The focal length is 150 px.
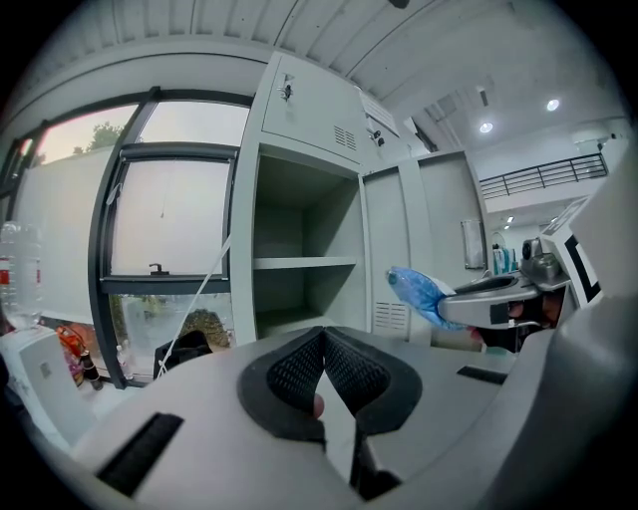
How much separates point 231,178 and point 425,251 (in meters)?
1.034

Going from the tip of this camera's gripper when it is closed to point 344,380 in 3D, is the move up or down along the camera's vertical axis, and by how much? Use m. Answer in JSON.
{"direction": "down", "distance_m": 0.023}

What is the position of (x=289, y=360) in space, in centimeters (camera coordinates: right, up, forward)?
(-1.6, -5.5, 6.8)

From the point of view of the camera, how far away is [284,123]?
249 mm

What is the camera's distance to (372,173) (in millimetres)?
324

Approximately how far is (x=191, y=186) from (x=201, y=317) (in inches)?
32.15

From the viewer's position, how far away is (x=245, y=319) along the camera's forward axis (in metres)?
0.197

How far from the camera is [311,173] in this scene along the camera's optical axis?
36.4cm

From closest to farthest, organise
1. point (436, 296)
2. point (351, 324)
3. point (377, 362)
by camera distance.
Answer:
point (377, 362) → point (436, 296) → point (351, 324)

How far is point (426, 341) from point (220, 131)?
1476 millimetres

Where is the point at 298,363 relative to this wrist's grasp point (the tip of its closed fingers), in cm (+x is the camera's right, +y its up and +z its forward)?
(-2.0, -0.8, -3.6)

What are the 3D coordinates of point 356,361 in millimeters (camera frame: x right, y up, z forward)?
(19, -57, 70)

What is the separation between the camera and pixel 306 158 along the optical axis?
0.280 meters

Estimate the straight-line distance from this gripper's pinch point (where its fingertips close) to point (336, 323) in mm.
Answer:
388

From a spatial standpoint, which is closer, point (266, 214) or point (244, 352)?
point (244, 352)

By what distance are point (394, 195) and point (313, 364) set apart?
337mm

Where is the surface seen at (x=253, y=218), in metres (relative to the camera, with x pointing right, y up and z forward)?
(-0.107, 0.058, 0.225)

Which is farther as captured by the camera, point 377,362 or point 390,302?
point 390,302

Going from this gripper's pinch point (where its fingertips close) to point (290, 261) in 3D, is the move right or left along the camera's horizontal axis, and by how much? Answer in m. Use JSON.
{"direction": "left", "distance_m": 0.067}

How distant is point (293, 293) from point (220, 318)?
1.982ft

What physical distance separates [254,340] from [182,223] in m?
0.875

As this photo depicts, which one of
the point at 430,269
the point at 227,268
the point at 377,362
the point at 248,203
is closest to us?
the point at 377,362

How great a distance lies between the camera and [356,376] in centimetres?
6.8

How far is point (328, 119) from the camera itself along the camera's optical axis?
30.9 centimetres

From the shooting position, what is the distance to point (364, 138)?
0.371 metres

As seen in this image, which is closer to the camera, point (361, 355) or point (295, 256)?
point (361, 355)

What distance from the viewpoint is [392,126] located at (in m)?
0.482
